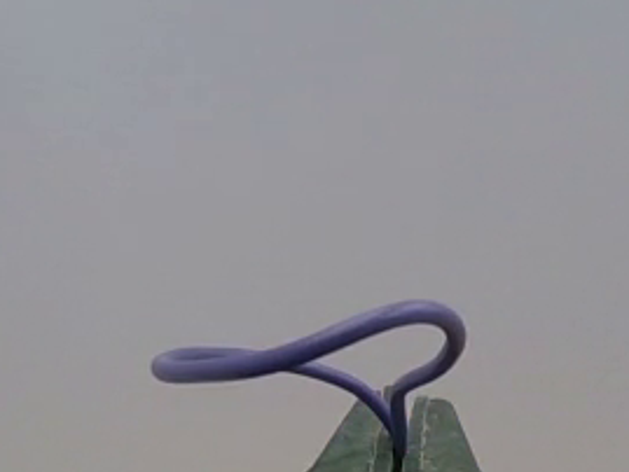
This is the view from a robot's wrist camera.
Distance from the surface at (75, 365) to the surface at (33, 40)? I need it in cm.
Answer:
21 centimetres.
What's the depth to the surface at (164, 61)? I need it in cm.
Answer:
58 centimetres.
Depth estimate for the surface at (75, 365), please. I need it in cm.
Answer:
64 centimetres.
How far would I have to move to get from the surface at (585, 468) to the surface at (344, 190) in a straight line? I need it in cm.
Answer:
28 centimetres.
